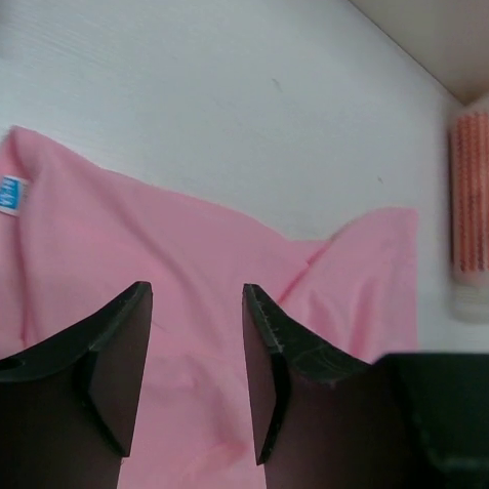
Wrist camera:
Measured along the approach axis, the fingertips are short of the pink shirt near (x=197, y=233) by 5.8 in.
